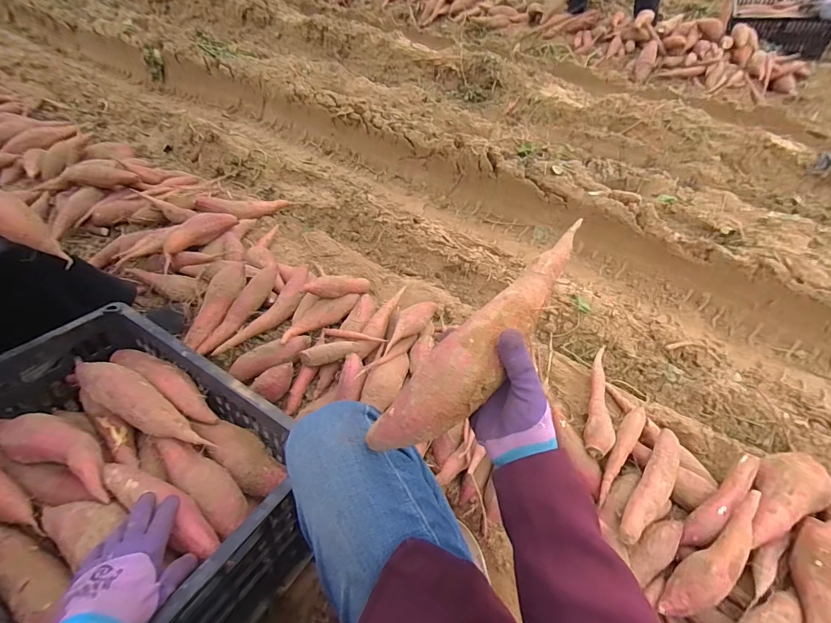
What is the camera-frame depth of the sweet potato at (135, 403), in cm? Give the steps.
Edges: (82, 362), (212, 446)
Physical size parallel to the image plane ≈ 22.9 cm
Size in the image = sqrt((212 - 82)^2 + (446 - 362)^2) = 155 px
Focal length ≈ 400 px
Depth = focal length * physical size / size in the image = 400 * 22.9 / 155 = 59.1 cm
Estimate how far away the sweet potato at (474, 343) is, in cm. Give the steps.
Edges: (580, 225), (366, 441)
Physical size parallel to the image plane ≈ 28.2 cm
Size in the image = sqrt((580 - 366)^2 + (441 - 225)^2) = 304 px
Depth = focal length * physical size / size in the image = 400 * 28.2 / 304 = 37.1 cm
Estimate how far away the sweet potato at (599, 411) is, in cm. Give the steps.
Edges: (595, 355), (607, 454)
Physical size parallel to the image plane ≈ 19.5 cm
Size in the image = sqrt((607 - 595)^2 + (454 - 355)^2) = 100 px
Depth = focal length * physical size / size in the image = 400 * 19.5 / 100 = 78.0 cm
